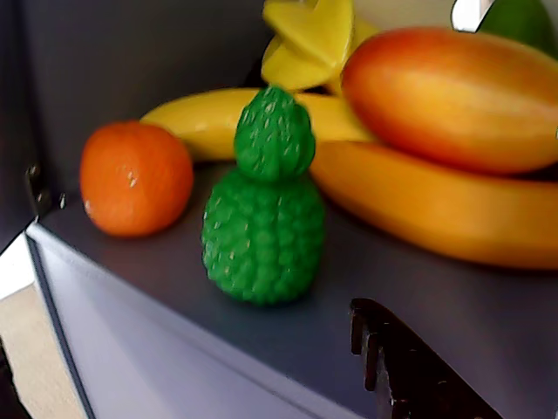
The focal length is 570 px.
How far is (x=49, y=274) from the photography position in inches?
12.22

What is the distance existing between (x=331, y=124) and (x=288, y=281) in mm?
108

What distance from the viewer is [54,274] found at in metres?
0.303

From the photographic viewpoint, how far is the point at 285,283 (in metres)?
0.188

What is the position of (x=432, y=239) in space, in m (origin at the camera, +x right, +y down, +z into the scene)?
(0.050, 0.013, 0.213)

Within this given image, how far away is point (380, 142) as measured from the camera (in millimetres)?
250

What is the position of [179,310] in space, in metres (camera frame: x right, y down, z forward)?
(-0.044, 0.038, 0.207)

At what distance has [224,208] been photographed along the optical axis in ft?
0.605

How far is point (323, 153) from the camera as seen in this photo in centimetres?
26.2

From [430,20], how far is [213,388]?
238mm

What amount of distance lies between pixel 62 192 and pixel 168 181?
0.305 feet

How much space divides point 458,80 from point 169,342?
0.147 meters

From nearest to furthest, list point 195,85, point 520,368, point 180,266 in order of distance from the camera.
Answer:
point 520,368
point 180,266
point 195,85

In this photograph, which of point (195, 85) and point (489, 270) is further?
point (195, 85)

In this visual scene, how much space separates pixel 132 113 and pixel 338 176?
0.139m

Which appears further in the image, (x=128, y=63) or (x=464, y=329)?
(x=128, y=63)

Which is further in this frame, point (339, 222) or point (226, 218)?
point (339, 222)

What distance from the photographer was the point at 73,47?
0.921ft

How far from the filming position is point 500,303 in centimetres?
19.5

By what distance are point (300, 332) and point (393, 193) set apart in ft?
0.227

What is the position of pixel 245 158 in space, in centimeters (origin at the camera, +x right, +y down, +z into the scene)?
(-1.7, -1.5, 17.8)

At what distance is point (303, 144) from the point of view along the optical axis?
0.177 meters

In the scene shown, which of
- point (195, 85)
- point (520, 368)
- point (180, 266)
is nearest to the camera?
point (520, 368)
